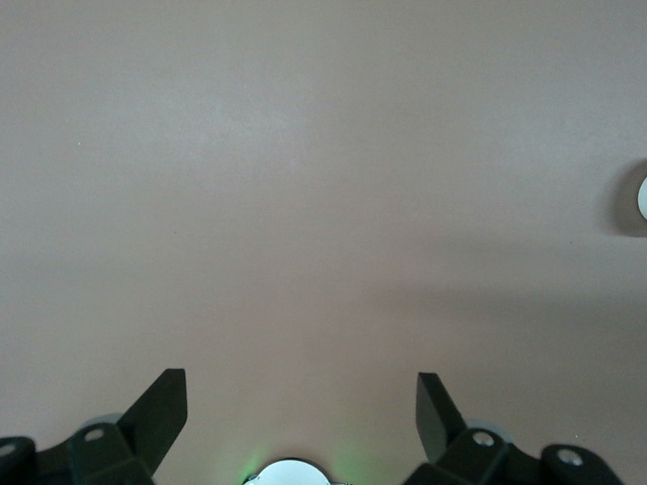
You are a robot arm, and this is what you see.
[request] Compare pixel (398,361) with pixel (492,51): which one is closer to the camera?
[reply] Pixel (492,51) sits closer.
[request] What distance is there between pixel (504,293) and pixel (477,352)? Round it.
[reply] approx 0.11 m
[request] dist pixel (584,321) to pixel (399,135)? Round it.
[reply] Best guess: 0.42 m.
